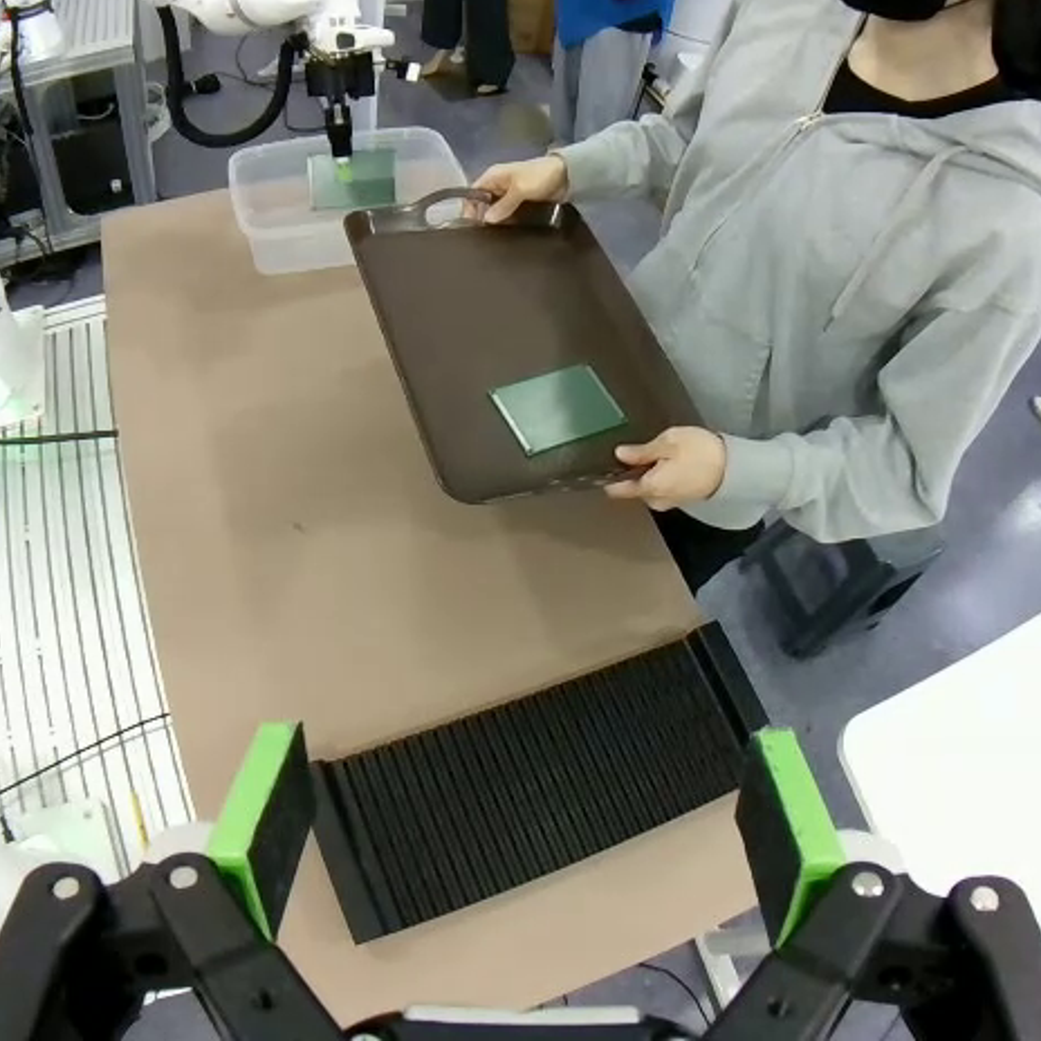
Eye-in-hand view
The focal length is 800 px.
Work out how far the box at (537, 19) is from the camera's viewpoint. Report lengths in m. Roughly is fine.
2.9m.
With the gripper opened to 0.3m, will the slotted black rack at (440, 817) fit between the fingers? Answer yes or no.
Yes.
distance camera the slotted black rack at (440, 817)
Report lengths in m. Roughly is fine.
0.7m.
